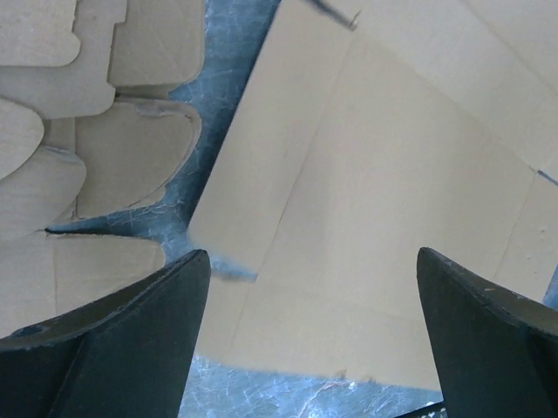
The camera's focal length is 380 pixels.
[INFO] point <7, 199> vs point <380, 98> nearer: Point <7, 199>
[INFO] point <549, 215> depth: 16 in
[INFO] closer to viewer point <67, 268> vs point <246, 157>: Point <67, 268>
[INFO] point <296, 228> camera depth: 10 in
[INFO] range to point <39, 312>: 8 in
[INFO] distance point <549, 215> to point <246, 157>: 15 in
